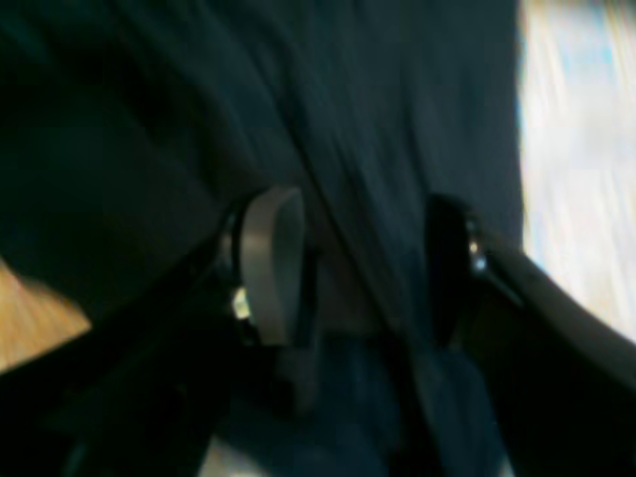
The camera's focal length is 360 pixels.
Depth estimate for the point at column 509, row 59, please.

approximately 17.1 cm

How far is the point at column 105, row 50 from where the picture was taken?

approximately 17.6 cm

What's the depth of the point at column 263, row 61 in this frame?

approximately 17.0 cm

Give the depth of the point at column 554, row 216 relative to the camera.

approximately 16.1 cm

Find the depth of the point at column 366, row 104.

approximately 16.2 cm

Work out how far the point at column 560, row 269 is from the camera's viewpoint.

approximately 15.7 cm

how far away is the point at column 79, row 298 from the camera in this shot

approximately 16.6 cm

